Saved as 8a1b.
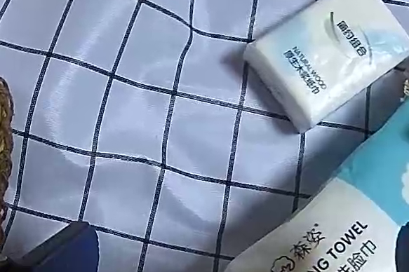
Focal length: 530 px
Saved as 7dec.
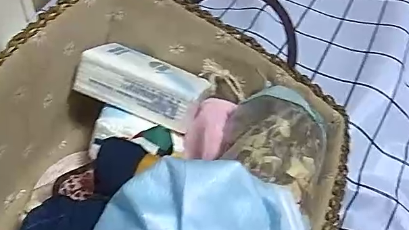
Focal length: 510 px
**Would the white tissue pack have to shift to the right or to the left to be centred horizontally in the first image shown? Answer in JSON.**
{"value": "left"}

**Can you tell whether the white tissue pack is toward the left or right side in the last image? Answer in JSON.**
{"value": "left"}

